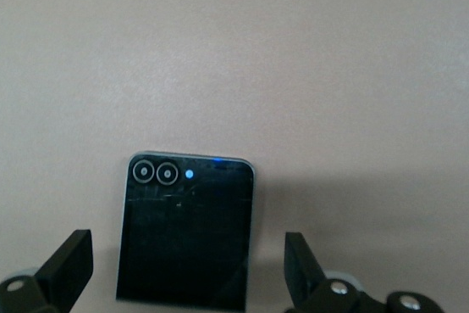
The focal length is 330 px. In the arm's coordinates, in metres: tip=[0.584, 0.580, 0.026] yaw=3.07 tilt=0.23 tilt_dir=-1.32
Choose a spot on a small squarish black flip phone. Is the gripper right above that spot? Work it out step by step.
Small squarish black flip phone: pixel (184, 237)
Where the gripper would land: (195, 232)
Error right in the picture ≈ -0.006 m
Error up in the picture ≈ -0.002 m
Picture right, in the arm's axes = (cos(yaw), sin(yaw)) = (cos(3.07), sin(3.07)) = (-0.997, 0.072)
Picture up, in the arm's axes = (-sin(yaw), cos(yaw)) = (-0.072, -0.997)
Move = error right × picture right + error up × picture up = -0.006 × (-0.997, 0.072) + (-0.002) × (-0.072, -0.997) = (0.006, 0.002) m
Goal = tip + move = (0.584, 0.580) + (0.006, 0.002) = (0.590, 0.582) m
Length of the move = √(0.006² + 0.002²) = 0.006 m
Lined up (within 0.02 m)? 0.006 < 0.02, so yes
